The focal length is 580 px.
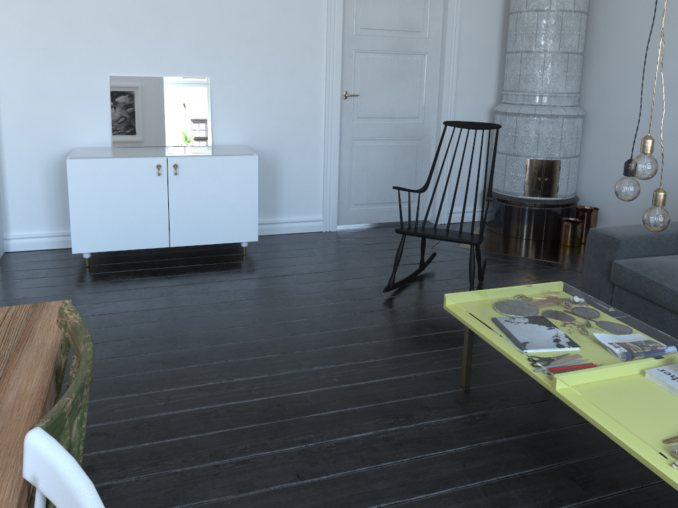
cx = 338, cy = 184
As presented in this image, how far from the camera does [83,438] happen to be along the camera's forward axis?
1.04 metres

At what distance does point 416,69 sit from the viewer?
4.93 meters

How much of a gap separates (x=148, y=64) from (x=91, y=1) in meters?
0.55

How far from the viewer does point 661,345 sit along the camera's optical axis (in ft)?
33.4

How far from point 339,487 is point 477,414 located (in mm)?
687

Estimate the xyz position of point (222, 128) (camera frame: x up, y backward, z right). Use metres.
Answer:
(0.43, -4.44, -0.89)

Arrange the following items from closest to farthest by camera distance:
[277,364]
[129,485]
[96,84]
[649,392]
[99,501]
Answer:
[99,501] → [129,485] → [277,364] → [96,84] → [649,392]

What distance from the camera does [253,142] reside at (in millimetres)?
4541

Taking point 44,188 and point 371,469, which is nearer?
point 371,469

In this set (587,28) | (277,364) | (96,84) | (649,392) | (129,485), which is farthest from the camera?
(649,392)

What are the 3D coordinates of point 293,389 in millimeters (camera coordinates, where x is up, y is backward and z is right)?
(-856, -2435, -189)

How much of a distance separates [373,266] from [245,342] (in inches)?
54.2

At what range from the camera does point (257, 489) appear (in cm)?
185

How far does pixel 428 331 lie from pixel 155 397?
1.38 m

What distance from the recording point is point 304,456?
6.61 ft

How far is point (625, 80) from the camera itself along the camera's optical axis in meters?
4.47

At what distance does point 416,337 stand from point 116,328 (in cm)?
152

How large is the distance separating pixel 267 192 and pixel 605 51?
9.58 ft

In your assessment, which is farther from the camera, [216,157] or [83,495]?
[216,157]

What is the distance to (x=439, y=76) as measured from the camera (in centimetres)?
501

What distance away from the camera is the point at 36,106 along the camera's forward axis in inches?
158

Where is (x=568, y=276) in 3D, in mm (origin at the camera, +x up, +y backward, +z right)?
(-618, -3932, 1547)

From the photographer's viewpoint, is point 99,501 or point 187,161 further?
point 187,161
